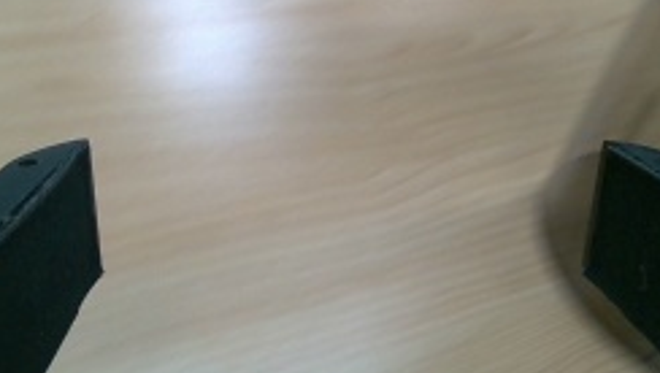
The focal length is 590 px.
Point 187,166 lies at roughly 26.5 cm from the camera.
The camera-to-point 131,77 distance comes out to 29.8 cm.
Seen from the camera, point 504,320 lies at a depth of 24.2 cm.
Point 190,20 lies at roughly 34.1 cm from the camera.
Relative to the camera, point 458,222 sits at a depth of 27.1 cm.
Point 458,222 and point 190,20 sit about 19.5 cm from each other.
